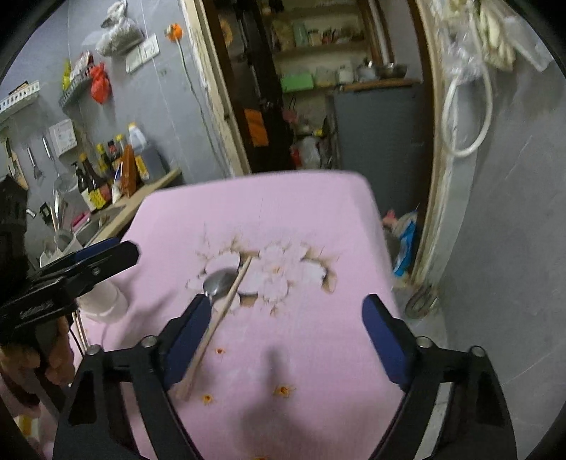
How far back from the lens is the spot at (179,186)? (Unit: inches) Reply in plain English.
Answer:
The camera is separated from the spot at (179,186) by 30.8 in.
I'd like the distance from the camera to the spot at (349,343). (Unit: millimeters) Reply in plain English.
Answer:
The distance from the camera to the spot at (349,343) is 163 mm.
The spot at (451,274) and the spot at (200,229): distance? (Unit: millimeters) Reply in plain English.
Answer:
The 3D distance between the spot at (451,274) and the spot at (200,229) comes to 960 mm.
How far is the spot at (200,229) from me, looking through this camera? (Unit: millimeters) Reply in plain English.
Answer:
Looking through the camera, the spot at (200,229) is about 361 mm away.
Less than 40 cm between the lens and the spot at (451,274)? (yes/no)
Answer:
no
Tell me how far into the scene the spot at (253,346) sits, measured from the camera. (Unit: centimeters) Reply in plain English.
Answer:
The spot at (253,346) sits 17.9 cm from the camera.
